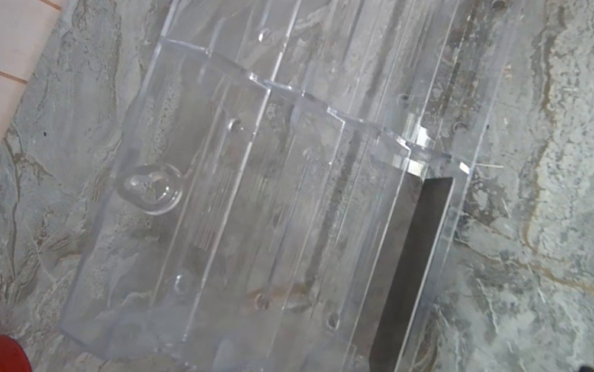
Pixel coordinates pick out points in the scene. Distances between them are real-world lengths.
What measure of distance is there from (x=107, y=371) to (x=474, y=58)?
27.6 cm

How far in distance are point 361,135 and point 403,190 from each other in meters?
0.04

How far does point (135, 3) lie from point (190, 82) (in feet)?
0.29

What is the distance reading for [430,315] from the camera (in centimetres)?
18.1

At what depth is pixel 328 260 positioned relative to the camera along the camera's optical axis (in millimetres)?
210

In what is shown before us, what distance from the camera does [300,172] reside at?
0.23 m

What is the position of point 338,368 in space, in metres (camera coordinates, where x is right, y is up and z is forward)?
(0.022, -0.084, 0.201)

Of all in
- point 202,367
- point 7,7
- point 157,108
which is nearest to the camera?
point 202,367

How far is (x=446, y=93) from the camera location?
7.40 inches

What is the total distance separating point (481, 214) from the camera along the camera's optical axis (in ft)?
0.57

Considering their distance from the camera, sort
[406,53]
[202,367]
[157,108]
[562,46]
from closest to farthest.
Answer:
[562,46], [406,53], [202,367], [157,108]

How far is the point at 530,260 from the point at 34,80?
38.5cm

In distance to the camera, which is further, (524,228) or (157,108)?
(157,108)

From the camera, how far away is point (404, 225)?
192 mm

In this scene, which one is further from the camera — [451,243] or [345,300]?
[345,300]

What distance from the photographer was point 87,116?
322mm

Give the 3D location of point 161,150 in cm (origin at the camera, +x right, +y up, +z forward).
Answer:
(-8.5, 2.2, 28.0)

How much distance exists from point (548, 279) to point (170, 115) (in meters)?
0.24

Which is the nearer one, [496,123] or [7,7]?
[496,123]

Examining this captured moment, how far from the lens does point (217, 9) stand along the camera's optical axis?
27.3cm

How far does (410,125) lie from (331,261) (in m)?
0.08

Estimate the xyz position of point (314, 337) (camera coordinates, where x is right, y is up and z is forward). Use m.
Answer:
(0.011, -0.072, 0.209)

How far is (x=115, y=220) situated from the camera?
0.29 metres
